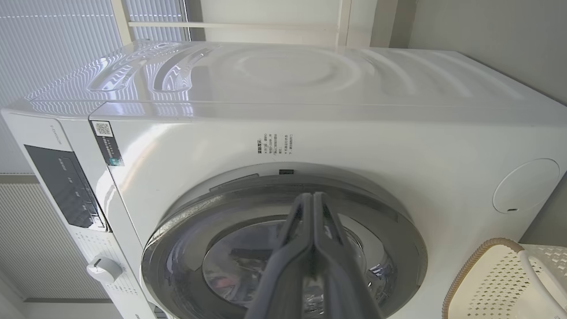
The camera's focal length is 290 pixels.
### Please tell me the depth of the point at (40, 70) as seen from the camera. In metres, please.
I'd estimate 1.141 metres.

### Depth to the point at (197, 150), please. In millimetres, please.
Looks like 348 millimetres.

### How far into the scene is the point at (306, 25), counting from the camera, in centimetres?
About 104.1 centimetres from the camera.

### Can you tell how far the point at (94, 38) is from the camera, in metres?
About 1.089 metres.

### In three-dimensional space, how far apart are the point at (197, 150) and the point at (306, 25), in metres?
I get 0.867 metres.

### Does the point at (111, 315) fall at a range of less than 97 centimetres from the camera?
no

